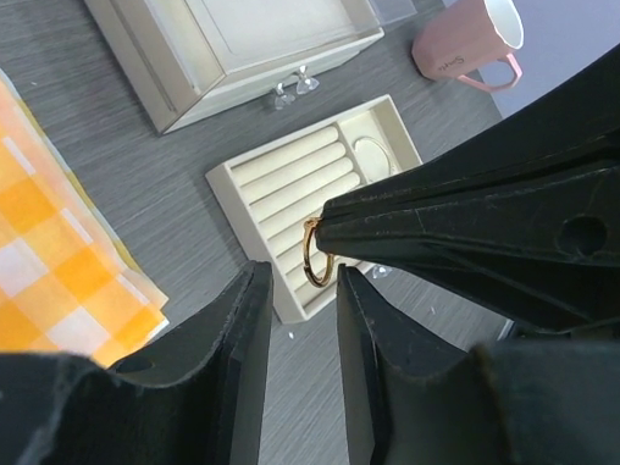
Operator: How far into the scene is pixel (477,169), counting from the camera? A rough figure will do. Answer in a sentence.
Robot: From where the picture was taken, pixel (477,169) is about 12cm away.
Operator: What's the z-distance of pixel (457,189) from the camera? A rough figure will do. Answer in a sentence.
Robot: By my estimate, pixel (457,189) is 12cm from the camera.
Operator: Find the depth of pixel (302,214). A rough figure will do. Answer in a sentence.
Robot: In this image, the depth of pixel (302,214) is roughly 40cm.
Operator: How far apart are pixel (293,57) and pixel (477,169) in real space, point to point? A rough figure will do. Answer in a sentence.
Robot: Pixel (477,169) lies at a distance from pixel (293,57) of about 28cm.
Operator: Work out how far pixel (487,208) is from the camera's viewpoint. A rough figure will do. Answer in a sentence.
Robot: Relative to the camera, pixel (487,208) sits at a depth of 11cm.
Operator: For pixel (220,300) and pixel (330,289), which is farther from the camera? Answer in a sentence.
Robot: Of pixel (220,300) and pixel (330,289), the one with the larger depth is pixel (330,289).
